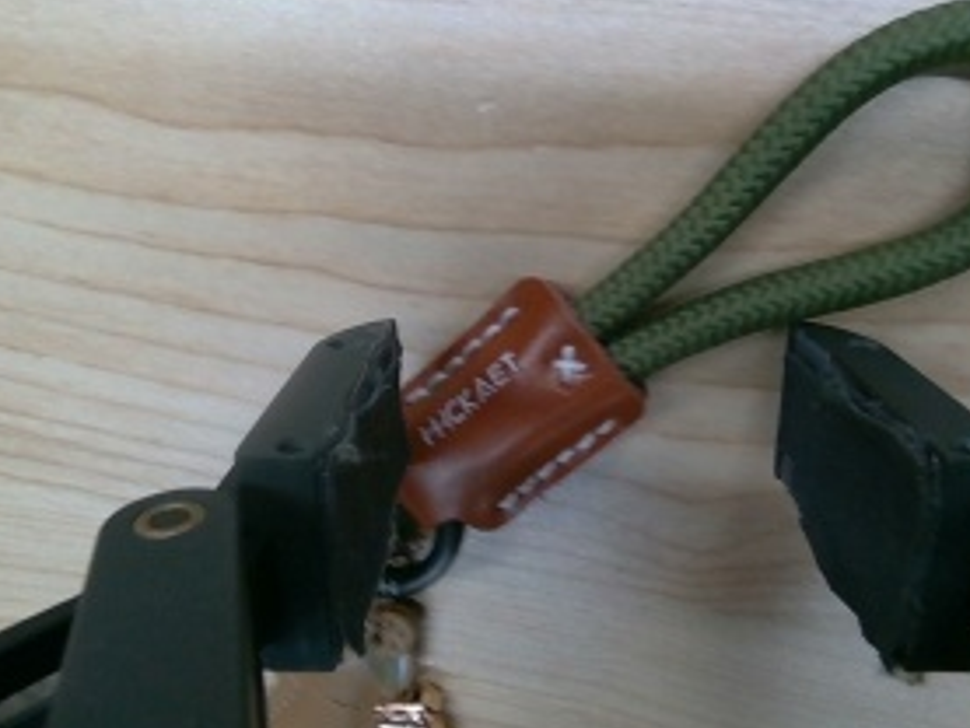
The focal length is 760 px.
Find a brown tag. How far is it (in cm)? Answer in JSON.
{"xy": [520, 400], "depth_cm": 10.4}
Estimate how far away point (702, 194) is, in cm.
10.0
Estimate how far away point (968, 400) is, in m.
0.106
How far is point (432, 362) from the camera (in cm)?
10.9
